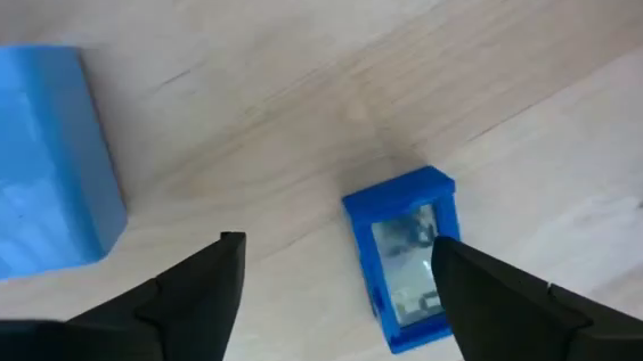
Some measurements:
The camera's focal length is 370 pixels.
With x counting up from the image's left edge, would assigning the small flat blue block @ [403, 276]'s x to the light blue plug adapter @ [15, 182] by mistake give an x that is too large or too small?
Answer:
Too large
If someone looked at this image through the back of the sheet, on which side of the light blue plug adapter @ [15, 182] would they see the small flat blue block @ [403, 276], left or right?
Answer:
Left
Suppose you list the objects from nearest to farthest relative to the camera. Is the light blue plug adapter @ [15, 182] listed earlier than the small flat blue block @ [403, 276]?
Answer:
Yes
